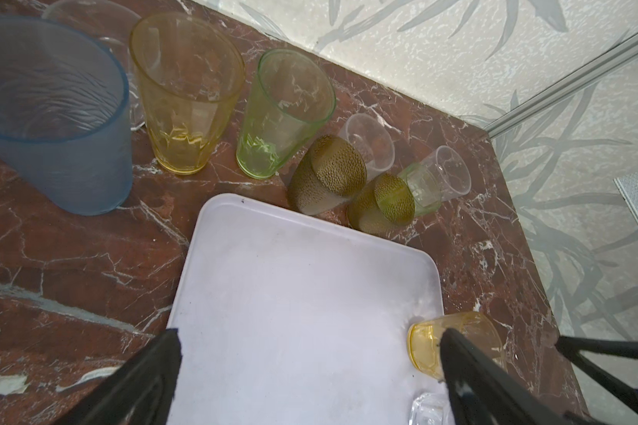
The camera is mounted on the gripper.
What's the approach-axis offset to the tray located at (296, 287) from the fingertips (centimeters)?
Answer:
17.6 centimeters forward.
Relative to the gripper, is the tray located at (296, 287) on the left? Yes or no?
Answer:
Yes.
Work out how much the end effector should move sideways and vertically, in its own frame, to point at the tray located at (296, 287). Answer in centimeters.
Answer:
1.9 centimeters left, then 14.9 centimeters down.
